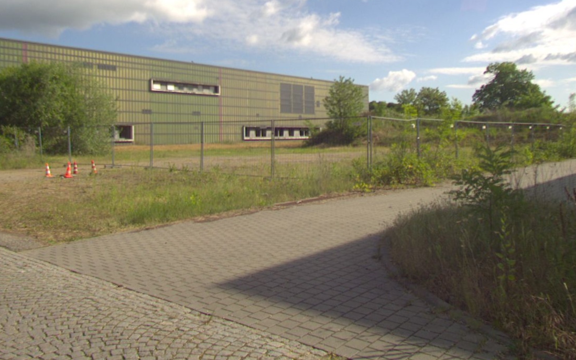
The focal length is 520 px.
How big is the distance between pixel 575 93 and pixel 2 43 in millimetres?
45375

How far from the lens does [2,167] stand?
85.7ft

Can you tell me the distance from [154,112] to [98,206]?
1926 inches

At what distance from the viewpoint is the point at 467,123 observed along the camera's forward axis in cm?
6738

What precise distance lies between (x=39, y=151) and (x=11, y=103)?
3.52 metres

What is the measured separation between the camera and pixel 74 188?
48.6 ft

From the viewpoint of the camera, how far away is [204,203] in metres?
10.6

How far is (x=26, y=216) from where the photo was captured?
9867 millimetres

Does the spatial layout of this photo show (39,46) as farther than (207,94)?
No

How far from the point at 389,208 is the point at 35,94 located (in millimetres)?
30107

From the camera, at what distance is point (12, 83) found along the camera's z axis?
3362 cm

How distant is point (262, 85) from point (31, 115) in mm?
43575

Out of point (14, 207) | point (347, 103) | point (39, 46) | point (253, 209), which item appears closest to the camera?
point (253, 209)

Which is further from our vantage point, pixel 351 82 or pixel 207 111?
pixel 207 111

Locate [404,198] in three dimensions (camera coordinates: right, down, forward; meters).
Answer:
(2.54, 0.39, 11.75)

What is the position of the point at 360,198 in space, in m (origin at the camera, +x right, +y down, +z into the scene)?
(1.61, 0.39, 11.96)

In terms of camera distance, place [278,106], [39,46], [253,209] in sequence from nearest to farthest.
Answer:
[253,209] < [39,46] < [278,106]

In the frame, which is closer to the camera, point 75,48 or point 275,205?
point 275,205

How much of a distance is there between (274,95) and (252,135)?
7.39 meters

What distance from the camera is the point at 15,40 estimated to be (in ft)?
150

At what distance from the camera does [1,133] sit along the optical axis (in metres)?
32.6

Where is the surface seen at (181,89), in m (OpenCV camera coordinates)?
(-12.96, -10.61, 62.05)

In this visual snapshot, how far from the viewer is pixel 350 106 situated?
5858 cm
